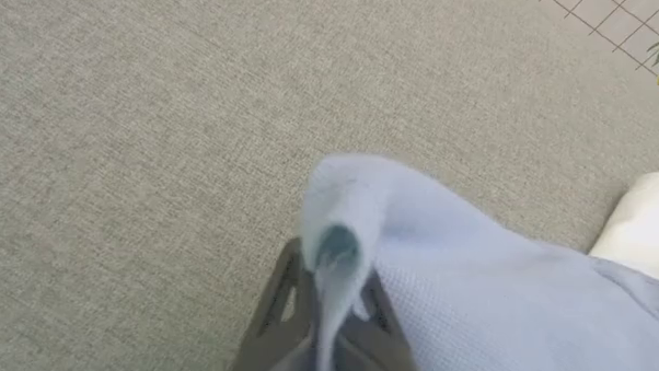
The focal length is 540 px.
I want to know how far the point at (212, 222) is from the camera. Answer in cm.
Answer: 17.8 centimeters
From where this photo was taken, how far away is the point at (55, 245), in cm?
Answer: 15.6 centimeters
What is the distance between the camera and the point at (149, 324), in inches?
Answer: 6.1 inches
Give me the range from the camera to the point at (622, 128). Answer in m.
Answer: 0.322 meters
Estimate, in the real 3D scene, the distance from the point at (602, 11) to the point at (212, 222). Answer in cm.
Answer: 86.2 centimeters
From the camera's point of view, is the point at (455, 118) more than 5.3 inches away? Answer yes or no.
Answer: Yes
